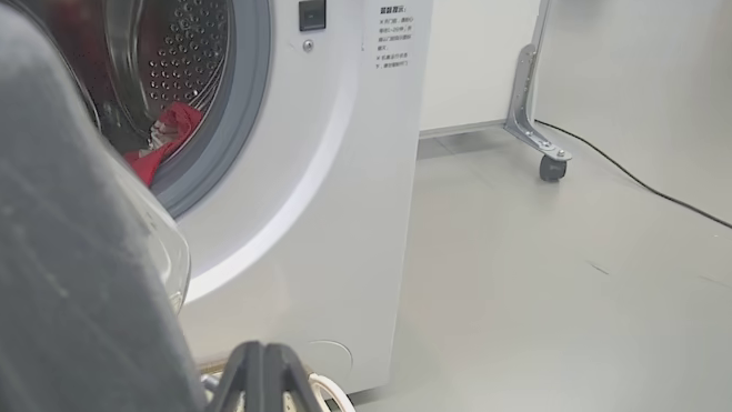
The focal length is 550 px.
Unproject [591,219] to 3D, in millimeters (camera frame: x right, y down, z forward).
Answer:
(357, 25, 955)

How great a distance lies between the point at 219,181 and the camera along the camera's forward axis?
40.5cm

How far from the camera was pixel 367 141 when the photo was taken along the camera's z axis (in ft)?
1.294

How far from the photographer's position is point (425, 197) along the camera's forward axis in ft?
3.197

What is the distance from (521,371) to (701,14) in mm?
1639

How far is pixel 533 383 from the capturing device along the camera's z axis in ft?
2.178

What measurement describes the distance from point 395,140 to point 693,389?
52.5 centimetres

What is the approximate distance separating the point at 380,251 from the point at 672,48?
58.04 inches

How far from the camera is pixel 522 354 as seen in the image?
700 millimetres

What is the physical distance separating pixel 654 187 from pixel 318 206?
0.826 m

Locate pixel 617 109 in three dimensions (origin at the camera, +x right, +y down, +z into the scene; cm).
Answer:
(52.8, -20.2, 130.0)

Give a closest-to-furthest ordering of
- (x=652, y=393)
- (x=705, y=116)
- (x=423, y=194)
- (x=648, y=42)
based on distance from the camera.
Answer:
(x=652, y=393) → (x=423, y=194) → (x=705, y=116) → (x=648, y=42)

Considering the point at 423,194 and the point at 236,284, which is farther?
the point at 423,194

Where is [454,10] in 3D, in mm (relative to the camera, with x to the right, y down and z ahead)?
(146, -328, 995)

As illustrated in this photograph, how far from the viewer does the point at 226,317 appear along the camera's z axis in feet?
1.415

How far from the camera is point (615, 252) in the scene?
0.890 m

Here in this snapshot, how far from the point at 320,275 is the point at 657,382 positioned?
47.1 cm

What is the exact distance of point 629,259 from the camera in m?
0.879

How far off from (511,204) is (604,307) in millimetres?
242

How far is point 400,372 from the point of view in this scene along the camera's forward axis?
0.650m

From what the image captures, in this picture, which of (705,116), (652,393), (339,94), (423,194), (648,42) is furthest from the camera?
(648,42)

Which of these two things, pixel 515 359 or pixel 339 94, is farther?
pixel 515 359

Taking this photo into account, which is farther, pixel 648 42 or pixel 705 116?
pixel 648 42
